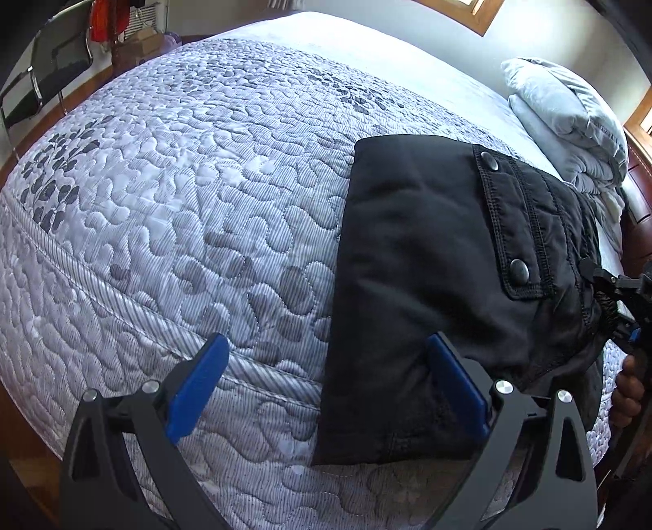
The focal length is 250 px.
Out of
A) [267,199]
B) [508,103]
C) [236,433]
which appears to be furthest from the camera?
[508,103]

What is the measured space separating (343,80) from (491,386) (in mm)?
506

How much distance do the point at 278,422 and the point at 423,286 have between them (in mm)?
119

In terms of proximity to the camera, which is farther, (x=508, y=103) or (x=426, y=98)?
(x=508, y=103)

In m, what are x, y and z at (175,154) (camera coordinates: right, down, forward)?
(-0.142, -0.106, 0.185)

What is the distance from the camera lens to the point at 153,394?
6.1cm

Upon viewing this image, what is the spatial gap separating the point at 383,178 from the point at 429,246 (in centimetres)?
7.5

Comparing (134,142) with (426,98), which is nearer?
(134,142)

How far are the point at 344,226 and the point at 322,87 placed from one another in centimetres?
30.3

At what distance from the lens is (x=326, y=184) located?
0.684 ft

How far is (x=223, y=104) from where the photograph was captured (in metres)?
0.240

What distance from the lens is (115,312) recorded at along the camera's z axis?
12.0 centimetres

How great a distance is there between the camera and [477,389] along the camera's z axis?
0.074 meters

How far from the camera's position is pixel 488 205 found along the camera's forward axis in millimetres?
172

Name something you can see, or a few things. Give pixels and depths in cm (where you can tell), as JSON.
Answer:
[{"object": "black chair", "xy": [44, 77]}, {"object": "folded grey blanket", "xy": [571, 118]}, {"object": "quilted bed", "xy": [183, 183], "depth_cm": 17.2}]

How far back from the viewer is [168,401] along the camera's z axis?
62 millimetres

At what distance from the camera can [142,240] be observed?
0.469 ft

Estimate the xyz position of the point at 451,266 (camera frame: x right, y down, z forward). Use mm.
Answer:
(79, -1, 147)
